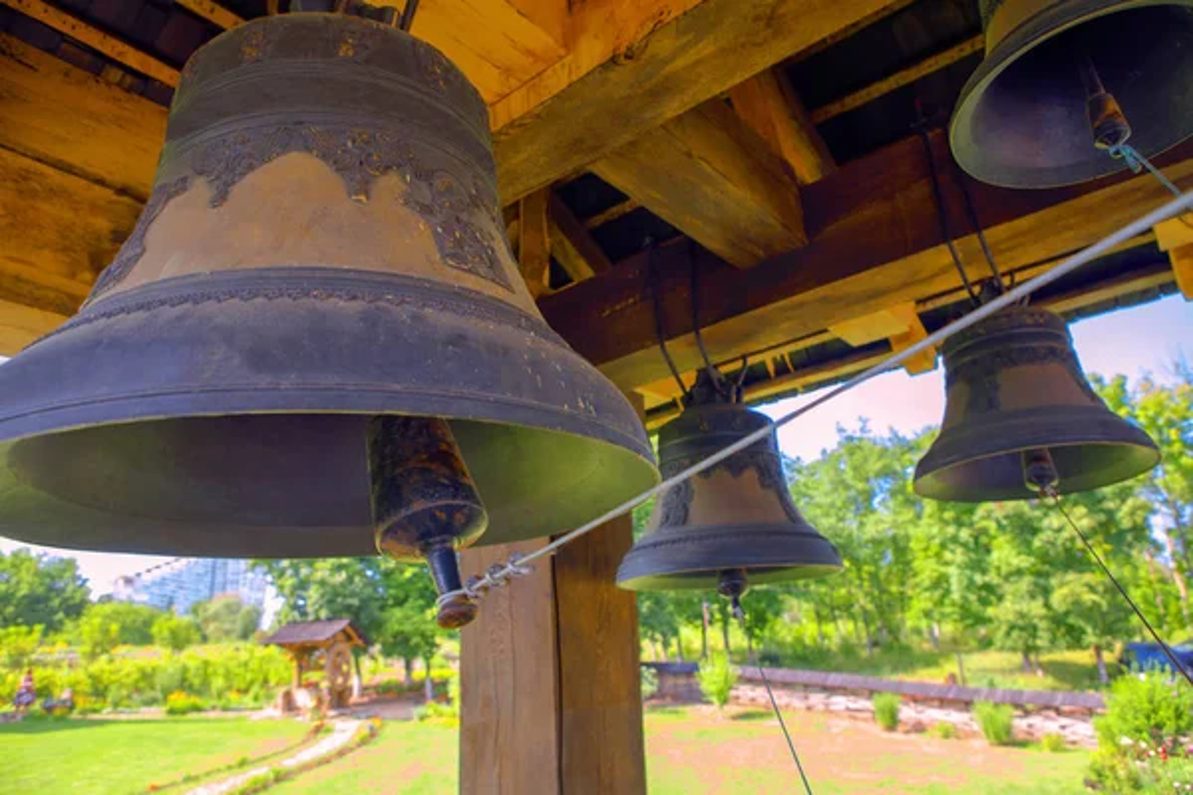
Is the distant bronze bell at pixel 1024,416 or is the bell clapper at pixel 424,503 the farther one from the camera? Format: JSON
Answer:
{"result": "distant bronze bell"}
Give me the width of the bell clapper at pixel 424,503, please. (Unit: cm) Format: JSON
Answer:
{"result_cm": 10.7}
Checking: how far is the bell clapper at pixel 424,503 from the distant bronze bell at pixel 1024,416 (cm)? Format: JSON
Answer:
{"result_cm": 110.9}
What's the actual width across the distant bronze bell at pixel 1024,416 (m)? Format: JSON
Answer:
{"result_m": 0.393}
